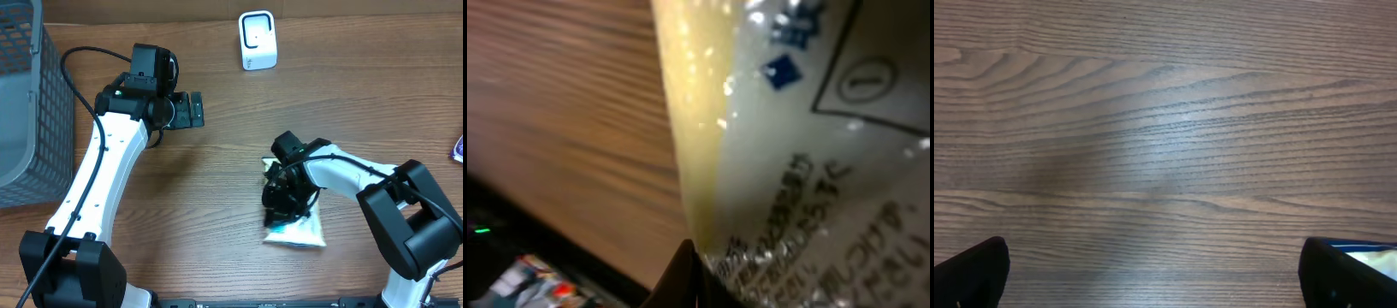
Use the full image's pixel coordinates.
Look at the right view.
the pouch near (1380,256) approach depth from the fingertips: 14 centimeters
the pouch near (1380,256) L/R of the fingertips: right
